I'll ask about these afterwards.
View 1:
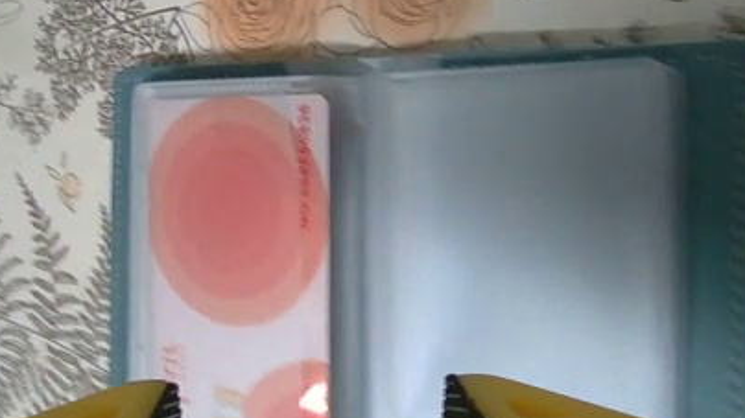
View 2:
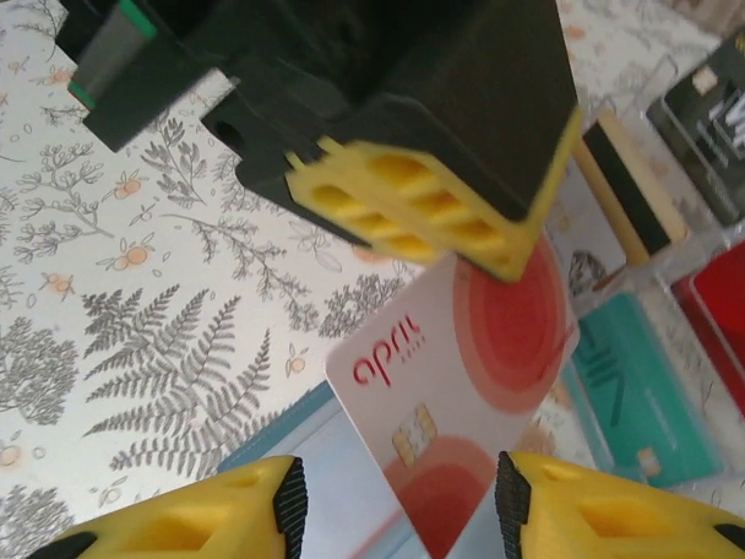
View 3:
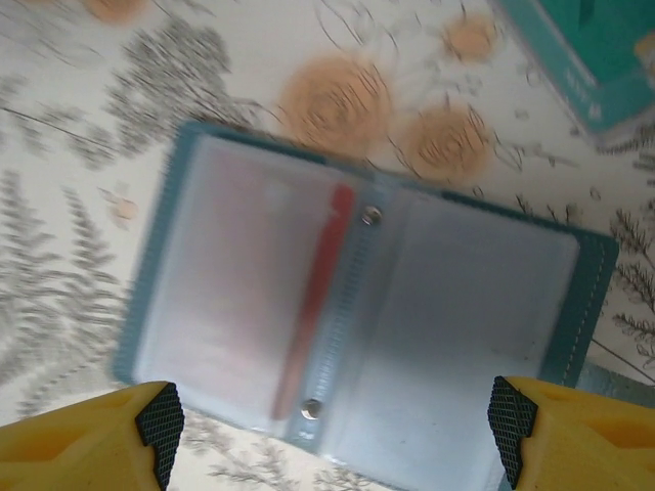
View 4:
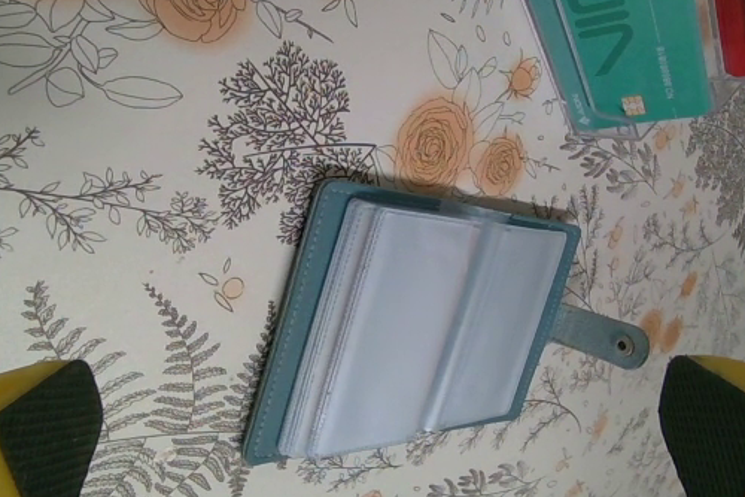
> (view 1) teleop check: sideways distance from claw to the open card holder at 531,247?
right by 42 millimetres
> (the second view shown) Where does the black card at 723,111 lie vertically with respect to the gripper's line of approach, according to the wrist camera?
up by 55 millimetres
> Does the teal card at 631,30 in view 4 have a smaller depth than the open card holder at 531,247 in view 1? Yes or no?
no
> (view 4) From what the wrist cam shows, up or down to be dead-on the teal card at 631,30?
up
